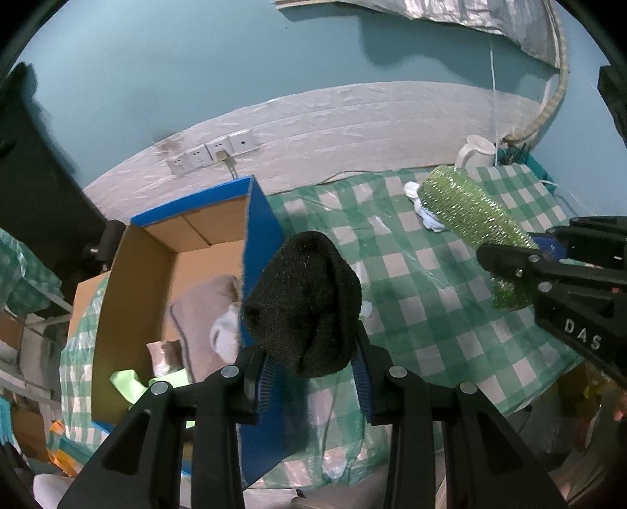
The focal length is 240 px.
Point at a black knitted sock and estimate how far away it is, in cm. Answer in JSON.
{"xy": [301, 310], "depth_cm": 8.3}
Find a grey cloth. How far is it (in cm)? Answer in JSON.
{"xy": [196, 310], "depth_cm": 28.3}
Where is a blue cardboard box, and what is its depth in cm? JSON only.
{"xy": [218, 230], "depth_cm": 34.1}
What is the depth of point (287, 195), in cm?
39.0
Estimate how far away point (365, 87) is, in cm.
59.8
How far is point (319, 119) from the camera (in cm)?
69.2
